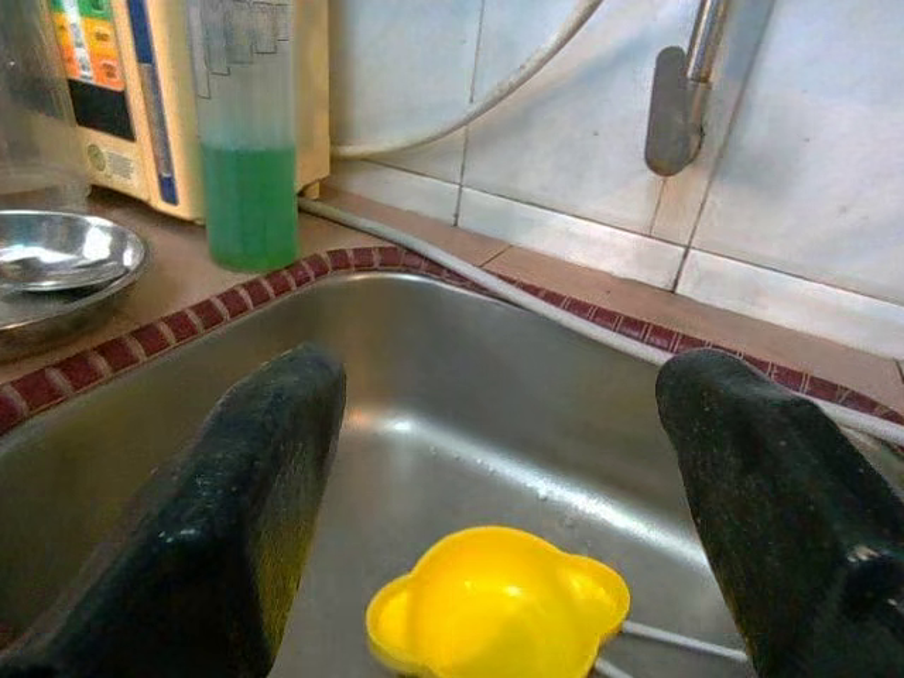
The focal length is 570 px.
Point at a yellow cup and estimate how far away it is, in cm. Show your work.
Pixel: (495, 616)
Edges: (370, 601), (630, 601)
Size in pixels = 630 - 370 = 260 px
Physical size ≈ 14.4 cm
Distance = focal length * physical size / size in pixels = 570 * 14.4 / 260 = 31.6 cm
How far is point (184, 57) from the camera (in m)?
0.33
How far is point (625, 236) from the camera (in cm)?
43.1
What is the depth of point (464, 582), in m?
0.34
